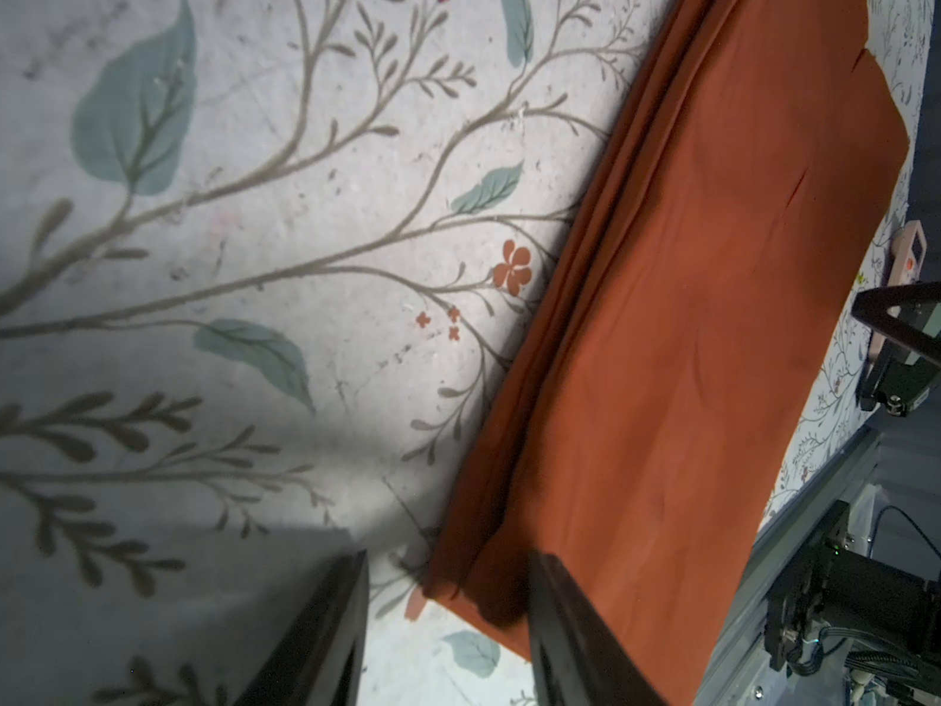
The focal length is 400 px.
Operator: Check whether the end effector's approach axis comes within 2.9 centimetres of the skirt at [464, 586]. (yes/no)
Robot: yes
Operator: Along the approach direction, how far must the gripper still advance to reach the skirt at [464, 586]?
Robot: It's 8 millimetres.
